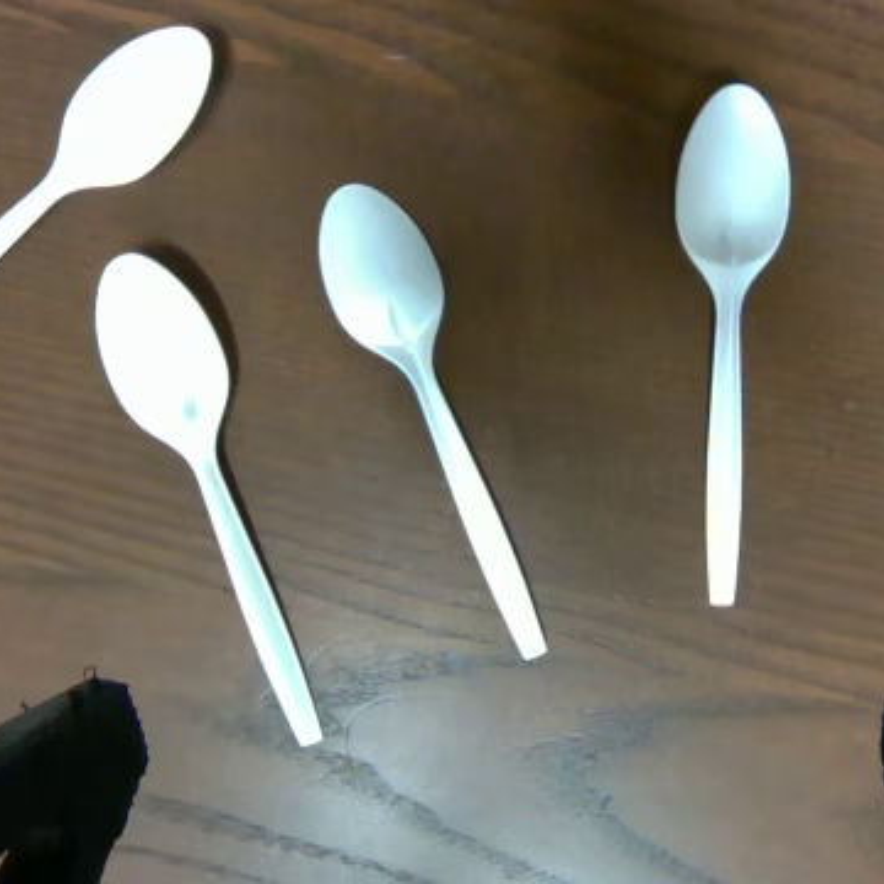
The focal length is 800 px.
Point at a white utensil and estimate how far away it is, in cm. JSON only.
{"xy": [133, 109], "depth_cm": 25.9}
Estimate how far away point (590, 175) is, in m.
0.270
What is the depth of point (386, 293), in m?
0.261
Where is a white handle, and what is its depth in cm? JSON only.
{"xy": [246, 575], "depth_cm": 26.3}
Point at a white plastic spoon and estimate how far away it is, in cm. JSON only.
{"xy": [732, 175], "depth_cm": 25.8}
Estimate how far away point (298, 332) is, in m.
0.267
